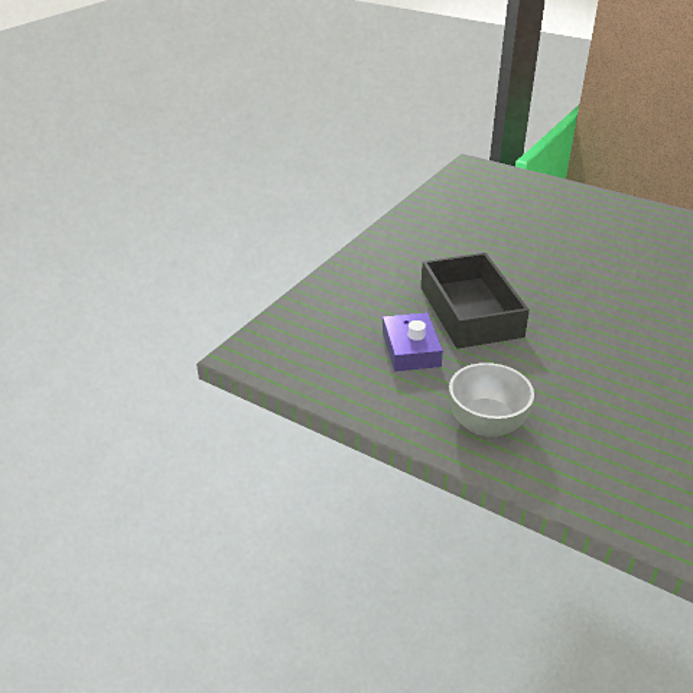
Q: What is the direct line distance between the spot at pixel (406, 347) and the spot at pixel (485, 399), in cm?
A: approx. 12.2 cm
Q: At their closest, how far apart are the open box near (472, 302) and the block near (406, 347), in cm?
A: approx. 2.4 cm
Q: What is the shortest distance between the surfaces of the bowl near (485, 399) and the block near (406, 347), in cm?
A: approx. 6.3 cm
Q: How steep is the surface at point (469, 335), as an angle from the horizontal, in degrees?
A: approx. 90 deg
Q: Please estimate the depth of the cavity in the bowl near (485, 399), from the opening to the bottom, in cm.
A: approx. 4.2 cm
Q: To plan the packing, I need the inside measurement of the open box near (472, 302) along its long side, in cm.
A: approx. 14.2 cm
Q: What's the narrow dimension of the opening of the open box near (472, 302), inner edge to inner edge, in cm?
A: approx. 8.9 cm
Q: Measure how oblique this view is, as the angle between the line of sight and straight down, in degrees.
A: approx. 52 deg
